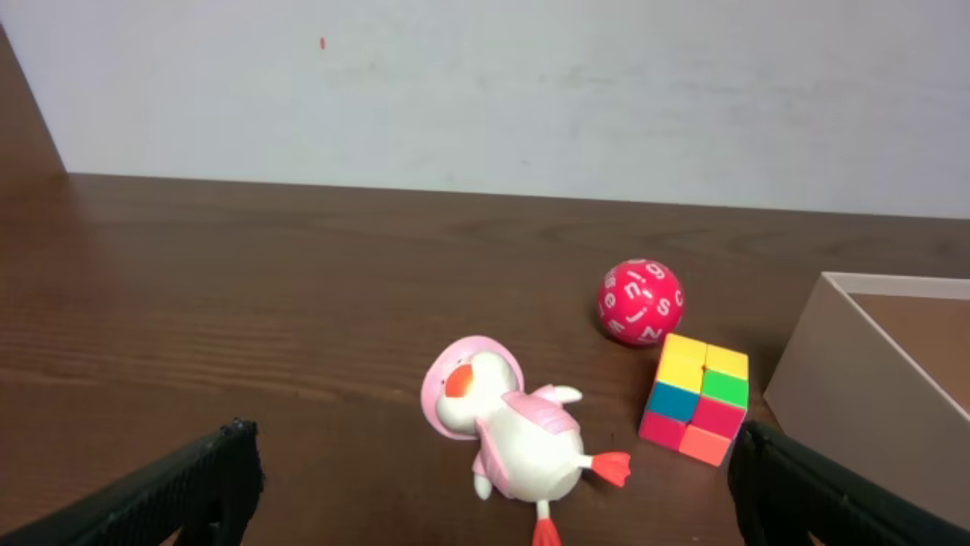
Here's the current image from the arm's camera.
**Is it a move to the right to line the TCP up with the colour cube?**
Yes

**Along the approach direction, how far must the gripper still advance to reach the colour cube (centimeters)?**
14

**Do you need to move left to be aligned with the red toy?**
No

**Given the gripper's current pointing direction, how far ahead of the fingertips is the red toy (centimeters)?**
23

